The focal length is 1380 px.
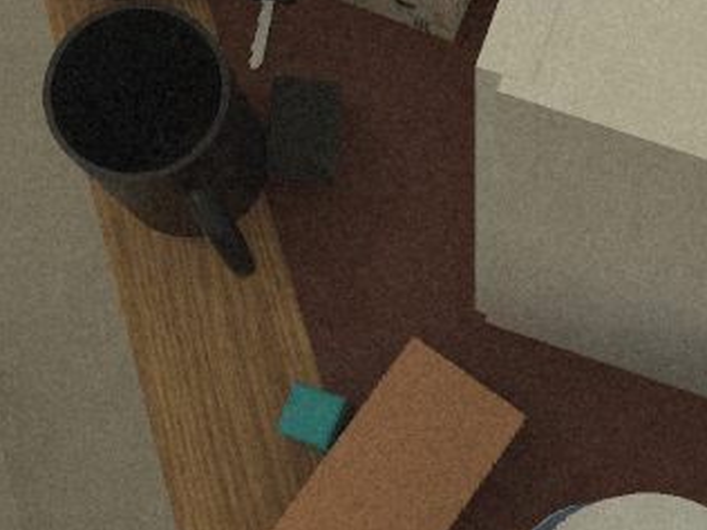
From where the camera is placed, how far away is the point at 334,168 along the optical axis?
62.2 centimetres

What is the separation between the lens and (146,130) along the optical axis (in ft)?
2.077

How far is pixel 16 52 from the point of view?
1.644 metres

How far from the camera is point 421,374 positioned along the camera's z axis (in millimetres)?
577

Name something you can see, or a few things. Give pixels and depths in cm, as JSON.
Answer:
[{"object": "box", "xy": [388, 493], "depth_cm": 56.9}, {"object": "mug", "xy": [155, 115], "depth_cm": 63.4}]

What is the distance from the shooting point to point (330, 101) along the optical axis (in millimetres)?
605

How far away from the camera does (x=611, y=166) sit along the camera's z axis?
30.6 centimetres

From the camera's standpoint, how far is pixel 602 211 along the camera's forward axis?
347 mm

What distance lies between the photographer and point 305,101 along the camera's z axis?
60.6 centimetres
